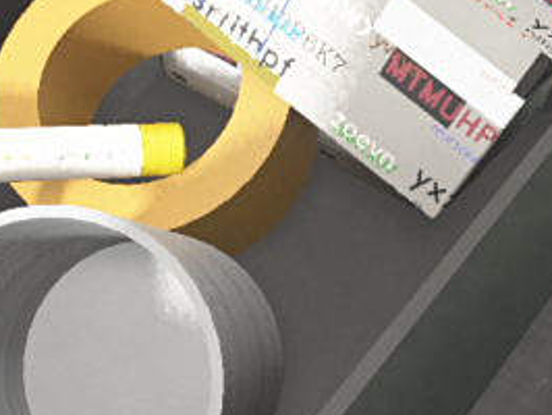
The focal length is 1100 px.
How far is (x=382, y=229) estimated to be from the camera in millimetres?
447

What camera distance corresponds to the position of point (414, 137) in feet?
1.091

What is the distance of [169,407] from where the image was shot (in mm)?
366

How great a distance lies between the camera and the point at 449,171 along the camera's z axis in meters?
0.331

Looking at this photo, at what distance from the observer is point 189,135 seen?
484mm
